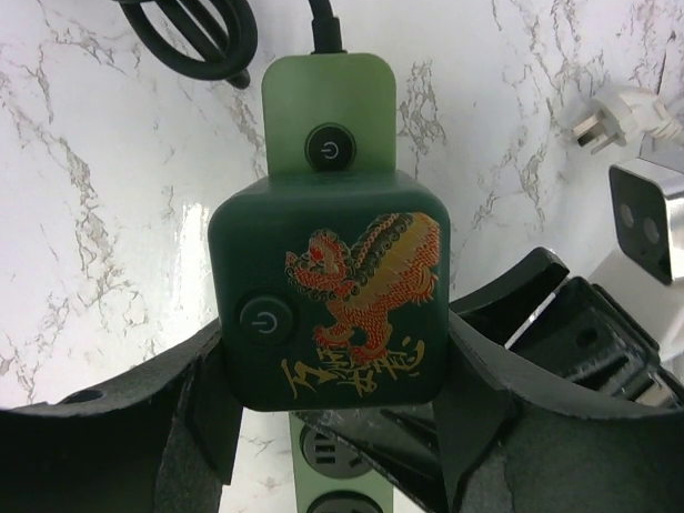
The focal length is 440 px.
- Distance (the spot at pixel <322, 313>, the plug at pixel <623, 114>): 22.7 cm
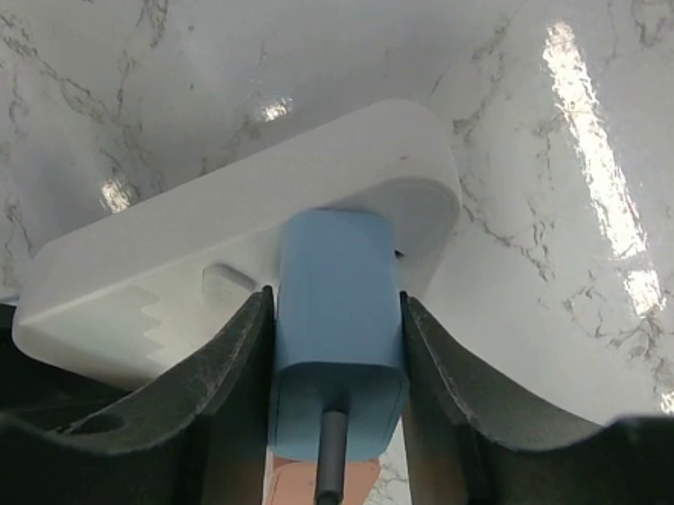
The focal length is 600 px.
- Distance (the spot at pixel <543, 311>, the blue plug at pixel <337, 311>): 12.6 cm
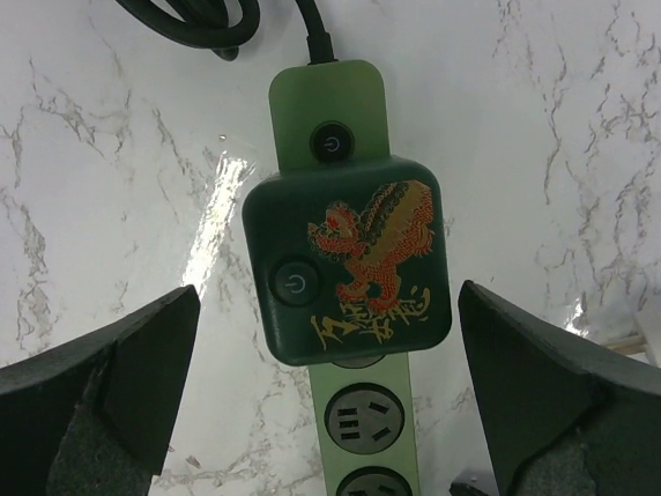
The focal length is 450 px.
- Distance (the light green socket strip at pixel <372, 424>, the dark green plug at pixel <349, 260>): 11.1 cm
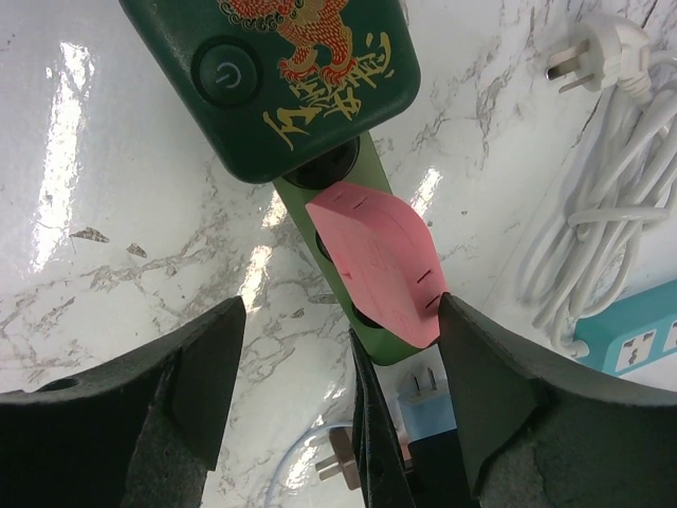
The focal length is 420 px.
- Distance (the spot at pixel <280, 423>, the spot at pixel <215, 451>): 16.8 cm
